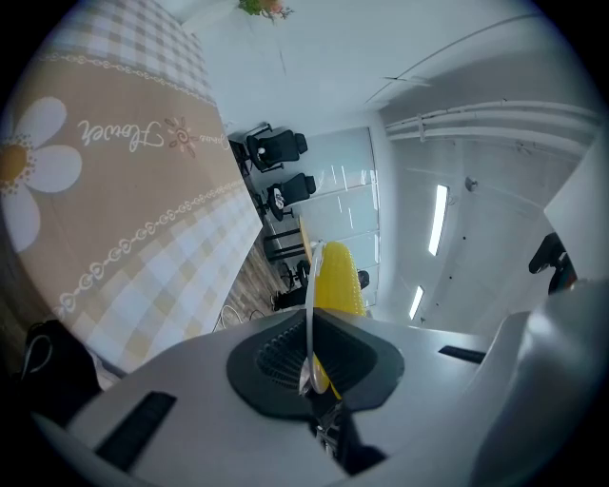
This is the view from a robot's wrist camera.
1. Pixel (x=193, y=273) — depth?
0.222 m.
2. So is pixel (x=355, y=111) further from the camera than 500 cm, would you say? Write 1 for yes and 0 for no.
0
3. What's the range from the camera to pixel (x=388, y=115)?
2.030 m.
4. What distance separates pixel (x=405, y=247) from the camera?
3.465 m.
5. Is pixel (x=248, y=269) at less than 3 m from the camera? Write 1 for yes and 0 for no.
1
